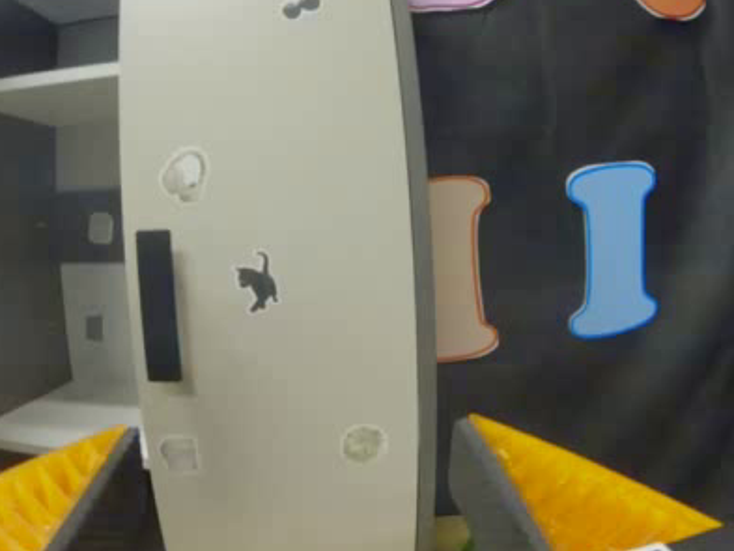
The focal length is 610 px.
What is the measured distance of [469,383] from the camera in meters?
0.943

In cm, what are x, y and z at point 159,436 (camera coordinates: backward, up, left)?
(-53.6, -18.2, 19.2)

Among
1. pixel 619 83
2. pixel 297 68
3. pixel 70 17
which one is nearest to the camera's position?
pixel 297 68

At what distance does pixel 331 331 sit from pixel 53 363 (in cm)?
50.5

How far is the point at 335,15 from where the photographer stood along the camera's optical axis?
499 millimetres

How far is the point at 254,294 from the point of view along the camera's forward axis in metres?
0.523

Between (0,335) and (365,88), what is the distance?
552 mm

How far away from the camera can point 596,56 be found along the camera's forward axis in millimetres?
868

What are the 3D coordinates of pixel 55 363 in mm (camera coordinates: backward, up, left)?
(-795, -163, 452)

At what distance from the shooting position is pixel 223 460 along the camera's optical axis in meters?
0.543

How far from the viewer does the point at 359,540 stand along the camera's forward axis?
22.15 inches

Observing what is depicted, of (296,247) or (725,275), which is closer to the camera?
(296,247)

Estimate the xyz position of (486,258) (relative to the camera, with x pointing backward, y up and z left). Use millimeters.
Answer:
(-909, 26, -184)

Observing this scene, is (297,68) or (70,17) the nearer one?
(297,68)

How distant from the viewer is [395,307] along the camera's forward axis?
53.1 cm

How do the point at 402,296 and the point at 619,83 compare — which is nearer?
the point at 402,296

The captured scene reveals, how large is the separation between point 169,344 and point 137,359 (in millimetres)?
45

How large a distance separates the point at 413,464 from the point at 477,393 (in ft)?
1.367

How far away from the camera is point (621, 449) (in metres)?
0.976

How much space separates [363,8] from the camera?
498 mm

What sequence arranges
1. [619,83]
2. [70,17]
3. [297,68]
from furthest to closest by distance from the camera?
[619,83], [70,17], [297,68]

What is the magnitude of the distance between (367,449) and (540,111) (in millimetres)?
634

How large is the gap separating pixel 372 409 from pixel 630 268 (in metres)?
0.589
